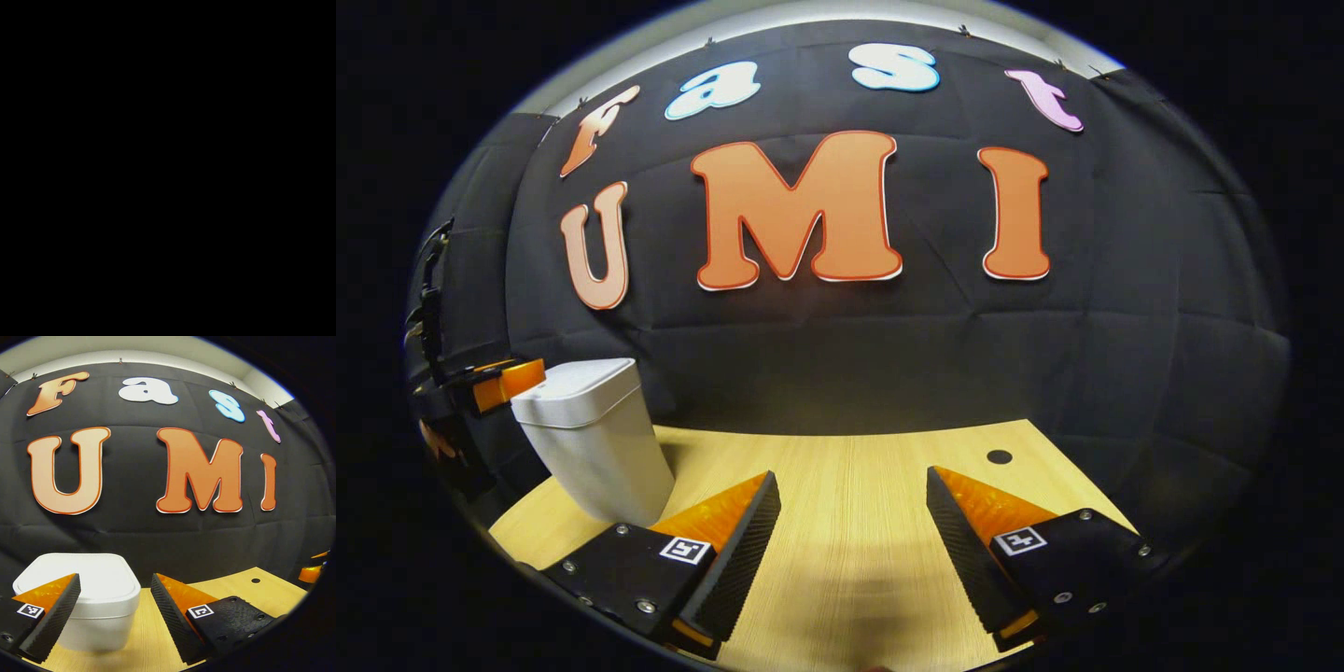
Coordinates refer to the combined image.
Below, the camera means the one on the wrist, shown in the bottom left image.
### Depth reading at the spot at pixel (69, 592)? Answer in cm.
8.6cm

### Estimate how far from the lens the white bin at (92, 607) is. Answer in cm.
15.1cm

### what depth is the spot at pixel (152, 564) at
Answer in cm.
52.3cm

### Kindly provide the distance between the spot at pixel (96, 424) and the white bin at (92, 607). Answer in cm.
57.0cm

